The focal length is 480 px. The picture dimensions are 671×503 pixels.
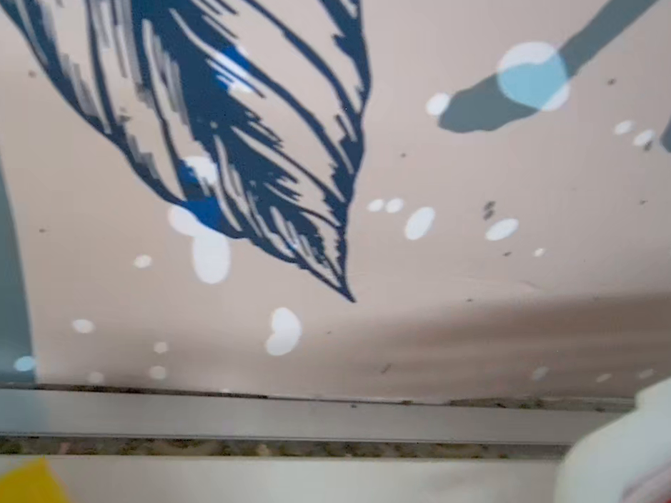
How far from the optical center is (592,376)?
1.047ft

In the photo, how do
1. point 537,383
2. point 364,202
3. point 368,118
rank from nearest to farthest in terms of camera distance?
point 368,118 → point 364,202 → point 537,383

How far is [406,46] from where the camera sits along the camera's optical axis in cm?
16.0

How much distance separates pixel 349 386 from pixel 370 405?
1.7 centimetres

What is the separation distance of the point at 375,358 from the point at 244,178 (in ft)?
0.407

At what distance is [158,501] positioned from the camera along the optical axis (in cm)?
17.2

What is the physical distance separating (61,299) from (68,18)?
0.102 meters

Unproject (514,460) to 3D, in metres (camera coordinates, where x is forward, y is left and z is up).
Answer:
(0.255, -0.089, -0.101)

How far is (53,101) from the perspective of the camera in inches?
5.50

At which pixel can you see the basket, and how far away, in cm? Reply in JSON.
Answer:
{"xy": [594, 489], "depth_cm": 12.2}

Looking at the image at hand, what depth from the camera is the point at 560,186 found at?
21.3 centimetres

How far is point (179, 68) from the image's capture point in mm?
145

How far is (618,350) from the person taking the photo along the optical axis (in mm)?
306

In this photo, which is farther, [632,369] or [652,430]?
[632,369]

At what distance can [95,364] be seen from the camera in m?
0.206

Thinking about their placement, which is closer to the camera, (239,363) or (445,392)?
(239,363)

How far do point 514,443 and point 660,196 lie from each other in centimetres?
13.1

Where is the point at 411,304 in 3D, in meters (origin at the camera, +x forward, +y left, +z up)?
(0.239, -0.035, -0.025)
